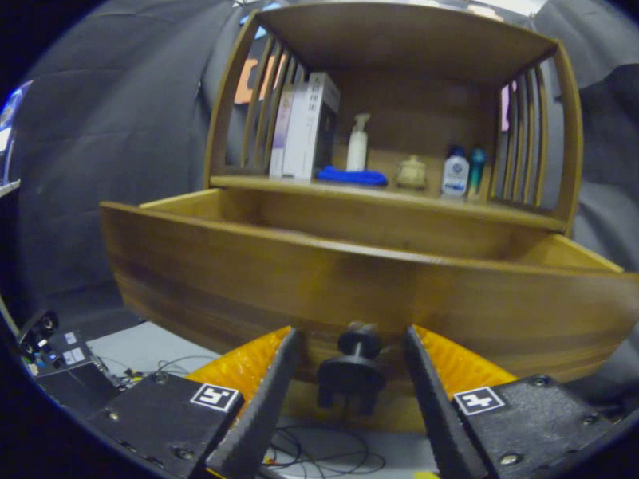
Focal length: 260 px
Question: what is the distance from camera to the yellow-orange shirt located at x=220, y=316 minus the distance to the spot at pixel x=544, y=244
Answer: I can't see the yellow-orange shirt here.

Question: How far is the blue cloth from where the picture was taken?
Answer: 51.0 centimeters

Question: What depth does the camera see the cabinet located at x=400, y=100 at?
Answer: 54.5 centimeters

Question: What's the range from the camera to the pump bottle?
Answer: 56.2 centimeters

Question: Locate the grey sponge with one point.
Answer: I can't find the grey sponge in this picture.

Question: Is there a shelf in view? Answer yes or no.
Answer: Yes

